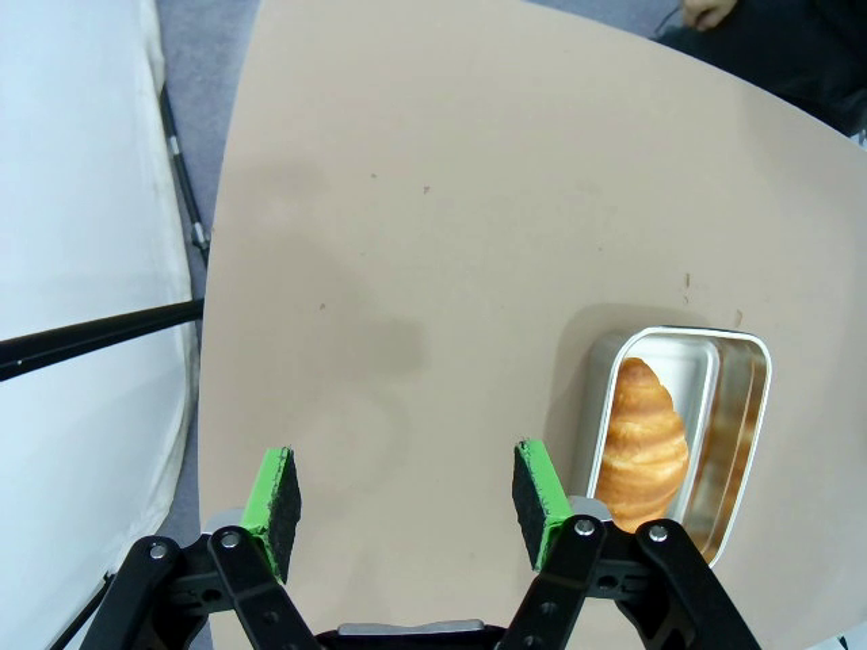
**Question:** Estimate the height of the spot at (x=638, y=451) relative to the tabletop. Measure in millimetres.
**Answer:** Around 48 millimeters

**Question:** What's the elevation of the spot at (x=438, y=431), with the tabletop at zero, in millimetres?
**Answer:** Around 0 millimeters

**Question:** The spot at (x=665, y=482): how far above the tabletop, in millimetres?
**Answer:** Around 52 millimeters

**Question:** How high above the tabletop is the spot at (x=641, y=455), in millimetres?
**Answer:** Around 49 millimeters

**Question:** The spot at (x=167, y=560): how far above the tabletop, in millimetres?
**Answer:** Around 221 millimeters

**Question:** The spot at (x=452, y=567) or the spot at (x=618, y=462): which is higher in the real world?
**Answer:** The spot at (x=618, y=462)

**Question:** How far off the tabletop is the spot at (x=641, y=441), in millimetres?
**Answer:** Around 46 millimeters

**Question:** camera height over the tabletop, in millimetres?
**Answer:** Around 306 millimeters

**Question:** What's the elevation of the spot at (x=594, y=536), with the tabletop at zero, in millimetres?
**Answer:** Around 220 millimeters

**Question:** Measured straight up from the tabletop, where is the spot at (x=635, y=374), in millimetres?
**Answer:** Around 31 millimeters

